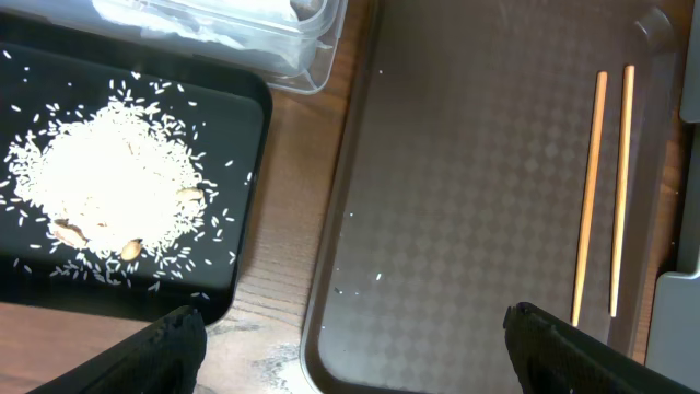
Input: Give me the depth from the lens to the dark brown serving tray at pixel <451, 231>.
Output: 315mm.
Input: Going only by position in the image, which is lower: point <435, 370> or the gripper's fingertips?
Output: Point <435, 370>.
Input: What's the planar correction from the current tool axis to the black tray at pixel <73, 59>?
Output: Left 215mm; up 48mm.
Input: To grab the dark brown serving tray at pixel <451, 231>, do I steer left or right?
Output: Right.
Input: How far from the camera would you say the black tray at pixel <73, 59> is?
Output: 271mm.
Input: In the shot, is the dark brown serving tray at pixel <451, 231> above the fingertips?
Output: Yes.
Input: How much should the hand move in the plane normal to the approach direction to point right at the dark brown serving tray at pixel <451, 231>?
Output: Right 87mm; down 93mm.
